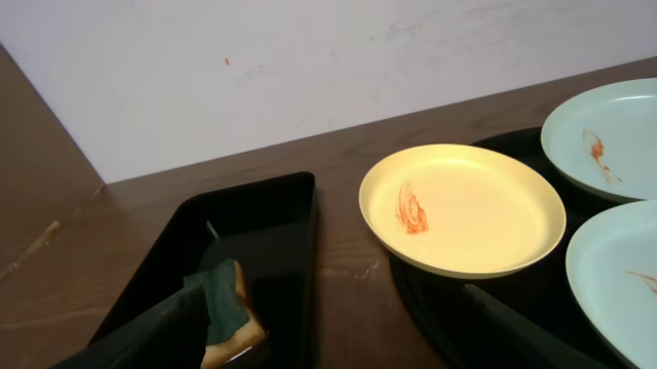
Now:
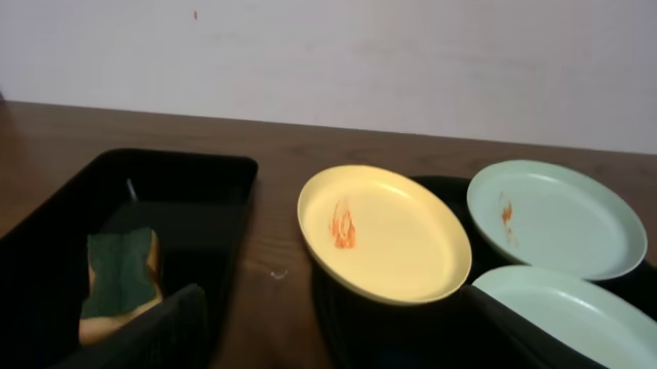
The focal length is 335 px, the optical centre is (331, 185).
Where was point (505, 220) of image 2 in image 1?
[597, 158]
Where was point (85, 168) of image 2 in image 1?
[170, 221]
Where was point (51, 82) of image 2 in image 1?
[133, 158]
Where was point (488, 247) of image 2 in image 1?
[582, 193]
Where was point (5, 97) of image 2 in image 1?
[105, 182]
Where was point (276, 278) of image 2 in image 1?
[357, 279]
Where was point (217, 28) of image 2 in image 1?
[247, 64]
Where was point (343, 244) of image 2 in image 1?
[415, 229]
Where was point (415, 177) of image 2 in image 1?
[476, 143]
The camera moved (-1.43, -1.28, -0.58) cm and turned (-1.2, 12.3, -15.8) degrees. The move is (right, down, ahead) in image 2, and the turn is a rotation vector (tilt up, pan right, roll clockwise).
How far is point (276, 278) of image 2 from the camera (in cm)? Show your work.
In image 1: (357, 279)
Lens distortion: small
With the camera's turn undone = (357, 279) rotated by (1.2, -12.3, 15.8) degrees = (260, 266)
Disparity in x = 260 - 276 = -16 px
Pixels from centre = 260 - 331 = -71 px
Depth = (focal length * move right - pixels from centre * move ahead) / disparity = (335 * (-1.43) - (-71) * (-0.58)) / (-16) = (-479.05 - 41.18) / (-16) = -520.23 / (-16) = 32.5 cm
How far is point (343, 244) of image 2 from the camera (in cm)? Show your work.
In image 1: (415, 229)
Lens distortion: small
With the camera's turn undone = (415, 229) rotated by (1.2, -12.3, 15.8) degrees = (329, 232)
Disparity in x = 329 - 343 = -14 px
Pixels from centre = 329 - 331 = -2 px
Depth = (focal length * move right - pixels from centre * move ahead) / disparity = (335 * (-1.43) - (-2) * (-0.58)) / (-14) = (-479.05 - 1.16) / (-14) = -480.21 / (-14) = 34.3 cm
